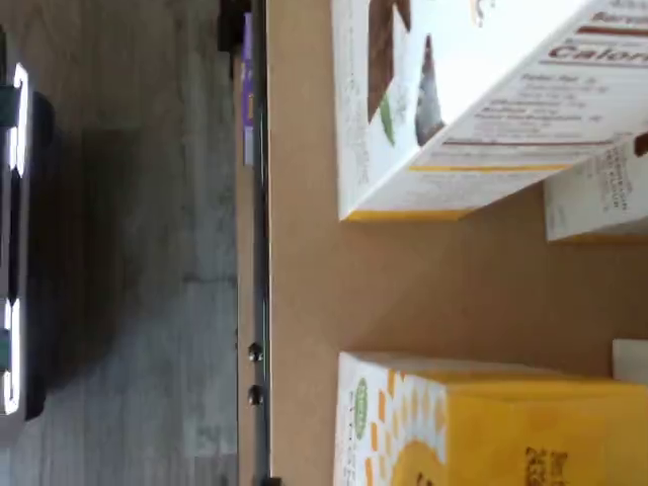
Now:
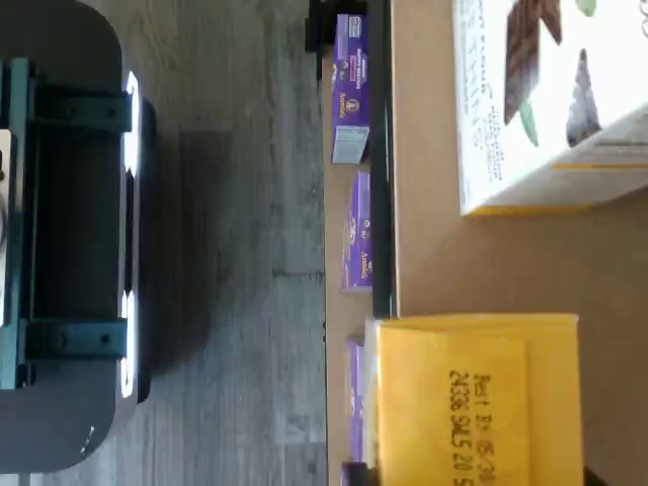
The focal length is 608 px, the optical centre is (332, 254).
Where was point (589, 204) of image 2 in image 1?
[466, 209]
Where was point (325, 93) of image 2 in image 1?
[237, 94]
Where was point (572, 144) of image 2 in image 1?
[421, 142]
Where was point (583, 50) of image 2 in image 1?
[428, 35]
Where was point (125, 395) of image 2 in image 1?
[8, 411]
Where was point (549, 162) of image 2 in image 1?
[405, 164]
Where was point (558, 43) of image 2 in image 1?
[408, 29]
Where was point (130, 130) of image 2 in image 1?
[16, 125]
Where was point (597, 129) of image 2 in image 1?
[442, 125]
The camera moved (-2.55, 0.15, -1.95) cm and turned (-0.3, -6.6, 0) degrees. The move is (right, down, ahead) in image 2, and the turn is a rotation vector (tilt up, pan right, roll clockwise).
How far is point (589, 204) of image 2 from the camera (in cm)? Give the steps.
In image 1: (466, 209)
Lens distortion: small
With the camera's turn undone = (466, 209) rotated by (0.3, 6.6, 0) degrees = (542, 204)
Disparity in x = 542 − 589 = -47 px
Pixels from centre = 542 − 332 = 210 px
Depth = (focal length × move right − pixels from centre × move ahead) / disparity = (608 × (-2.55) − 210 × (-1.95)) / (-47) = (-1550.4 − (-409.5)) / (-47) = -1140.9 / (-47) = 24.3 cm
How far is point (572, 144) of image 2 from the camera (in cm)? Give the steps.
In image 1: (421, 142)
Lens distortion: small
With the camera's turn undone = (421, 142) rotated by (0.3, 6.6, 0) degrees = (494, 136)
Disparity in x = 494 − 572 = -78 px
Pixels from centre = 494 − 332 = 162 px
Depth = (focal length × move right − pixels from centre × move ahead) / disparity = (608 × (-2.55) − 162 × (-1.95)) / (-78) = (-1550.4 − (-315.9)) / (-78) = -1234.5 / (-78) = 15.8 cm
